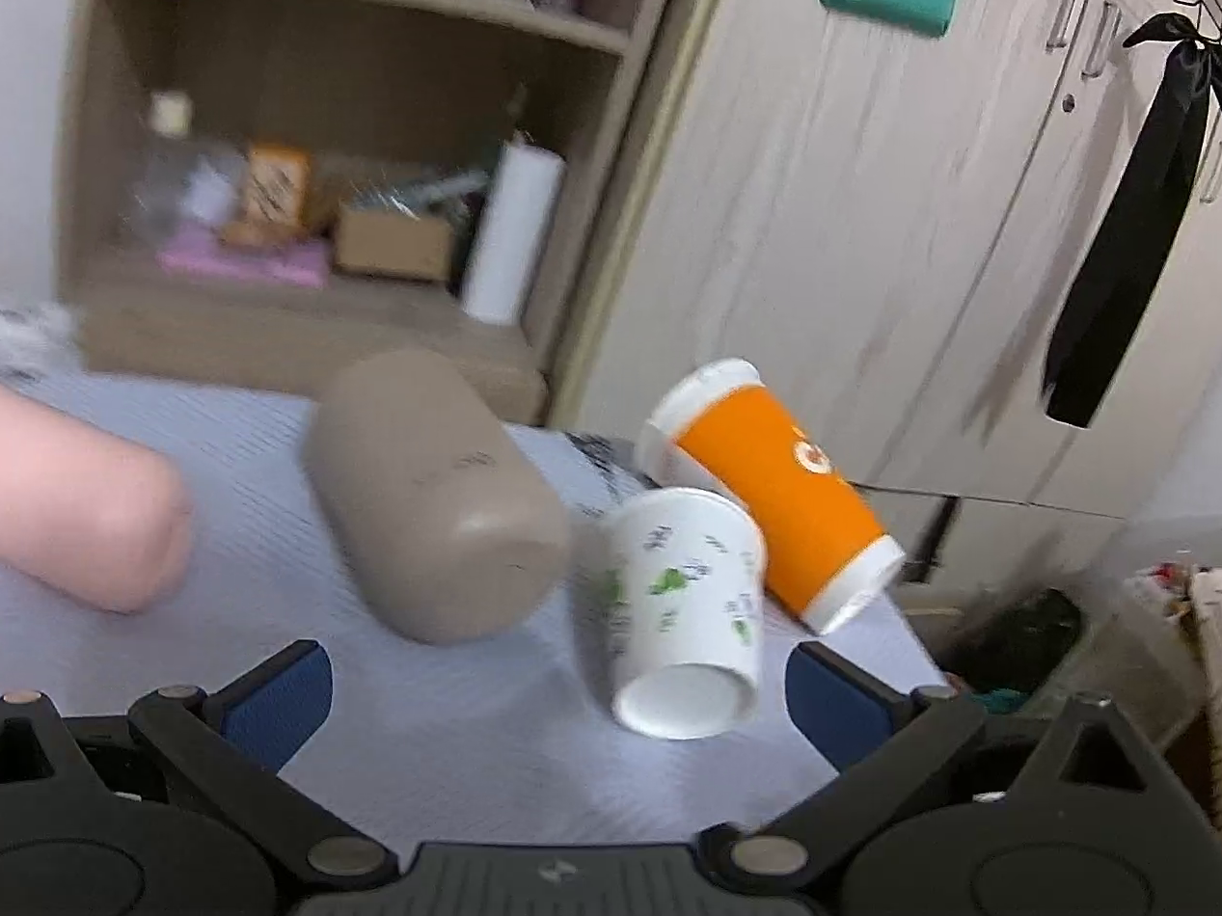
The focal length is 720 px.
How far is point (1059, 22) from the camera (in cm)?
46.6
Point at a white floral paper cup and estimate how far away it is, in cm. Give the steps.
Pixel: (686, 552)
Endpoints: (683, 488), (683, 739)
Span in the image = 739 - 488 = 251 px
Real span ~ 9.9 cm
Distance from the camera = focal length * real span / span in the image = 720 * 9.9 / 251 = 28.4 cm
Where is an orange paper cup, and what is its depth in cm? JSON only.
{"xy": [723, 435], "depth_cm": 35.0}
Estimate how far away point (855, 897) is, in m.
0.05
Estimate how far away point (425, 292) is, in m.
0.74
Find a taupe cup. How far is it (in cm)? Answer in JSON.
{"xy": [455, 534], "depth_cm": 23.0}
